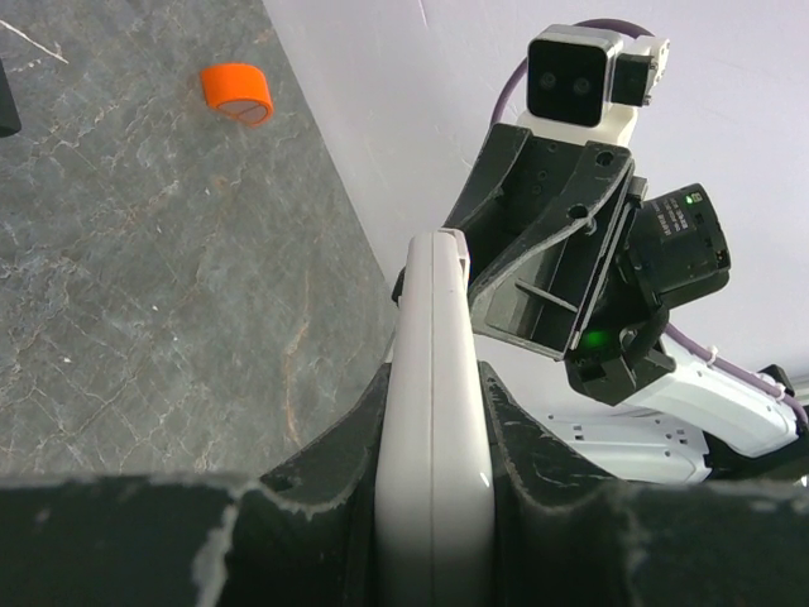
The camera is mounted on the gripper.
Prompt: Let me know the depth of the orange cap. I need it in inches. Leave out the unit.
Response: 18.3

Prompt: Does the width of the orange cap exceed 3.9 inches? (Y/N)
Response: N

